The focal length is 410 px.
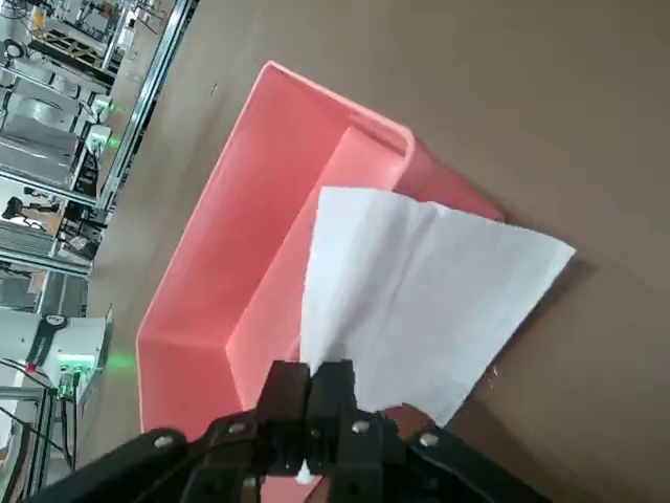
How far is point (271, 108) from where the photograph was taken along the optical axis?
1.213 feet

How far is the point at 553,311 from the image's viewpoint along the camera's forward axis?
21.2cm

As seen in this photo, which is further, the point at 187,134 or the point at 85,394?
the point at 85,394

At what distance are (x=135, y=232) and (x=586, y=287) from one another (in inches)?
45.30

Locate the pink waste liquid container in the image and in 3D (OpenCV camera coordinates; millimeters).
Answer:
(235, 262), at (-112, 7, 439)

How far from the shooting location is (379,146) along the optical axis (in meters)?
0.363

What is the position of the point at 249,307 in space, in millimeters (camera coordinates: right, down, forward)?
(-103, 60, 470)

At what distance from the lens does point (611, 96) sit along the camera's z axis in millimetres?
218

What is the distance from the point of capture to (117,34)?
18.956 ft

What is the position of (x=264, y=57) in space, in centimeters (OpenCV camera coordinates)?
(-12.6, -33.8, 68.5)

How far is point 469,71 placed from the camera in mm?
306

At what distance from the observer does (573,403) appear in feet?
0.635

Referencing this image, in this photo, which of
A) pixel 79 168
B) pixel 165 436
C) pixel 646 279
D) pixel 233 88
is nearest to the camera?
pixel 165 436

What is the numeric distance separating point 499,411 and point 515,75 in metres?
0.215

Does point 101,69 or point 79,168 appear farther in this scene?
point 101,69

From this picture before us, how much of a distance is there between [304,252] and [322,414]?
304 mm

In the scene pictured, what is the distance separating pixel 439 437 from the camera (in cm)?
9.8

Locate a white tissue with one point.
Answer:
(419, 304)

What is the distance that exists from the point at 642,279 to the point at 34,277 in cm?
507.7
